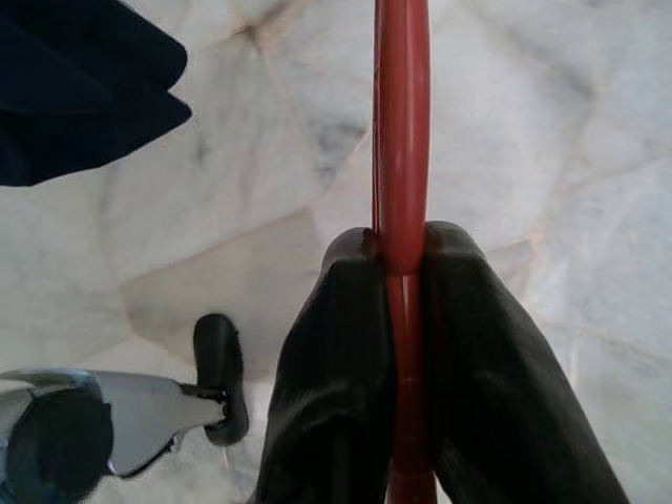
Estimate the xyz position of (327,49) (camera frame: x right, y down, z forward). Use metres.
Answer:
(-0.014, -0.310, 0.665)

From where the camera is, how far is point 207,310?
2.143 ft

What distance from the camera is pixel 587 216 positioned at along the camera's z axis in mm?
609

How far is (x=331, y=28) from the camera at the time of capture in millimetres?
667

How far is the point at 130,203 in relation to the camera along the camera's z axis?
676mm

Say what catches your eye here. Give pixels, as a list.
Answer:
- red hanger (402, 125)

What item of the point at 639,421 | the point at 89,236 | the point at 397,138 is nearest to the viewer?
the point at 397,138

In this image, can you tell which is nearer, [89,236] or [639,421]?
[639,421]

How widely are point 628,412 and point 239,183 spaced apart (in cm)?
65.0

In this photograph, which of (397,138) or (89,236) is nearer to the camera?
(397,138)

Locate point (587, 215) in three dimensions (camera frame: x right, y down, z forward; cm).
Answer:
(36.4, -4.5, 61.0)

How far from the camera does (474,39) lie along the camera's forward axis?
648 millimetres

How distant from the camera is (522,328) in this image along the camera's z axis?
0.062 m

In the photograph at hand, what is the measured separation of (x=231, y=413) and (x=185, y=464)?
0.458 ft

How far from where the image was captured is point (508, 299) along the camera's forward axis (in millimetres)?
67

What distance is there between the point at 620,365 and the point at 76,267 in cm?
83.1

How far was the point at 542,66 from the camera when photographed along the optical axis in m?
0.634
